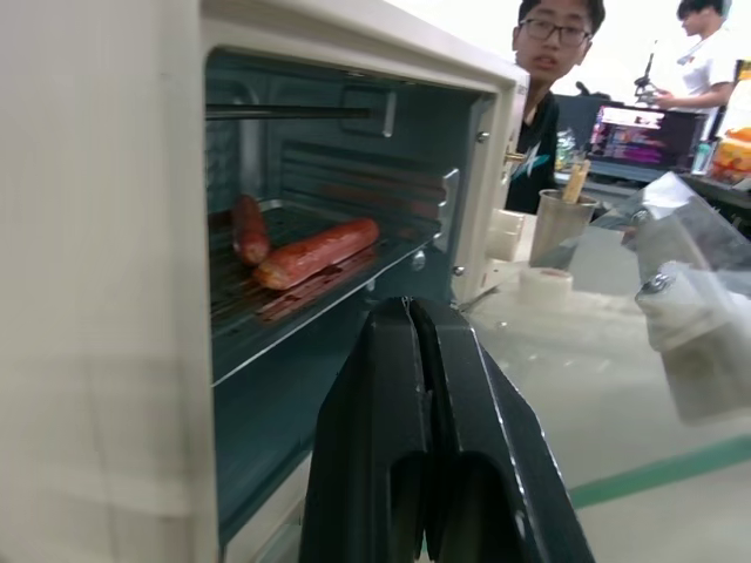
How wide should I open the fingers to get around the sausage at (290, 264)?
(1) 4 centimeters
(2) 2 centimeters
2
